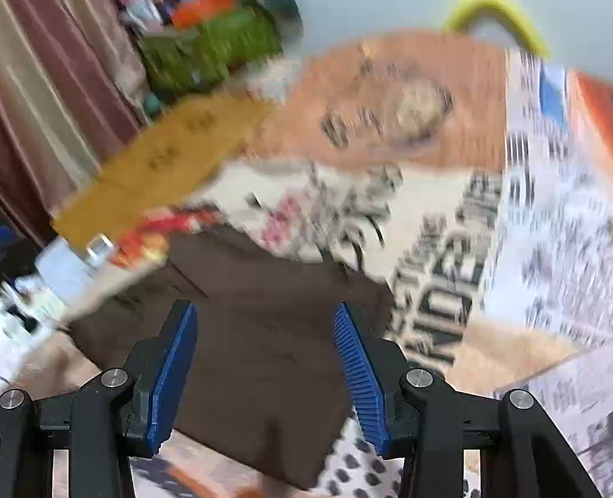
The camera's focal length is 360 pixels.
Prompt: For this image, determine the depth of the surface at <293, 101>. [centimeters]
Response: 63.1 cm

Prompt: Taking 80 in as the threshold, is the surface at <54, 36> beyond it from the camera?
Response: no

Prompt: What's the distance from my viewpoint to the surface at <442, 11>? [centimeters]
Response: 106.1 cm

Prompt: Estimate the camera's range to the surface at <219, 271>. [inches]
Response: 12.7 in

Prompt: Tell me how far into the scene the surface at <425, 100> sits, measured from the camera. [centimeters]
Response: 50.5 cm

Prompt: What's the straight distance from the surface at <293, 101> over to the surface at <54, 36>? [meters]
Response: 1.330 m

